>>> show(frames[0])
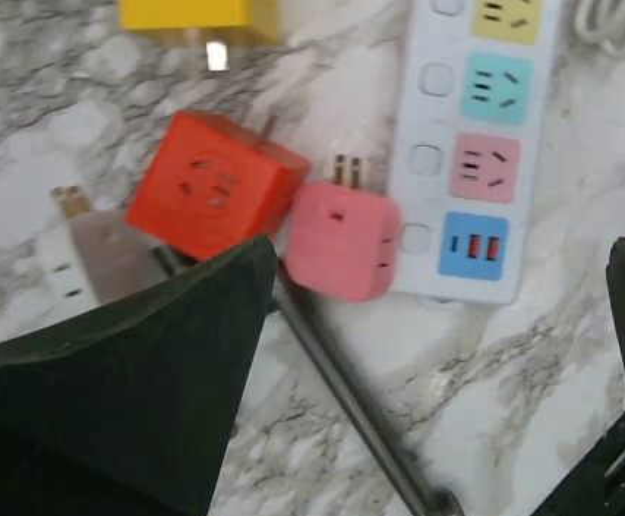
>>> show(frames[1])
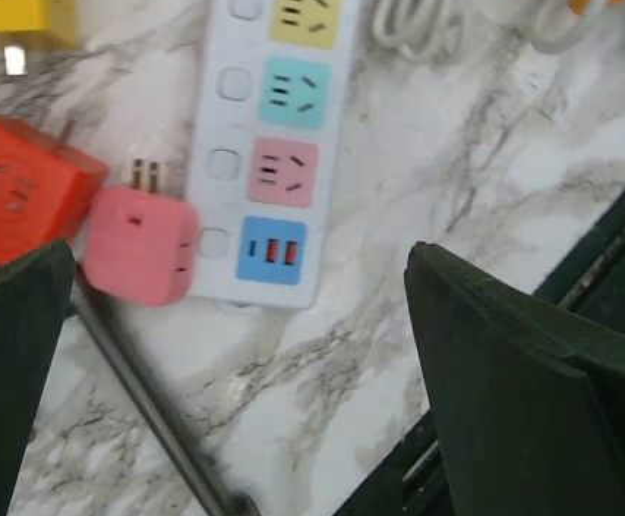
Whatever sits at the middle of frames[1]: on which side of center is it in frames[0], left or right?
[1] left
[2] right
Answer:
2
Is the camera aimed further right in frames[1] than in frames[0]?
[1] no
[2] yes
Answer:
2
